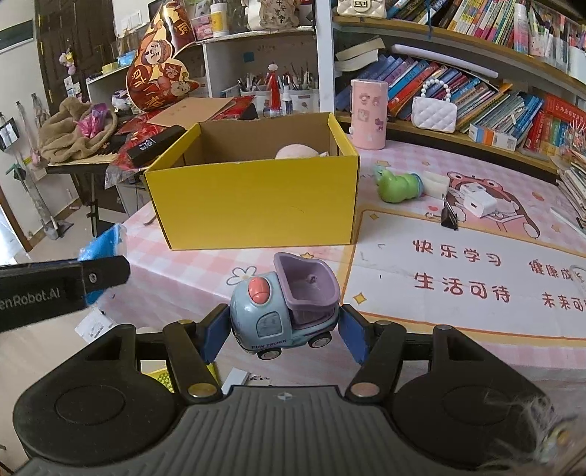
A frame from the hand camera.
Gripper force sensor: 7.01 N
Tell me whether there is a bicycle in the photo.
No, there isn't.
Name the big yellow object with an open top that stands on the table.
It is a yellow box.
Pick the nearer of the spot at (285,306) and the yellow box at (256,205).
The spot at (285,306)
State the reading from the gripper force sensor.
The gripper force sensor reads 7.01 N.
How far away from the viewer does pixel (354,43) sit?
64.3 cm
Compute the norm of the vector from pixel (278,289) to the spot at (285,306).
0.8 cm
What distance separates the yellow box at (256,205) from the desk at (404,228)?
21.1 cm
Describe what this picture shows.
A black gripper is in front of a cluttered table with a yellow box, a small grey-blue and purple object with wheels, and shelves full of books behind it.
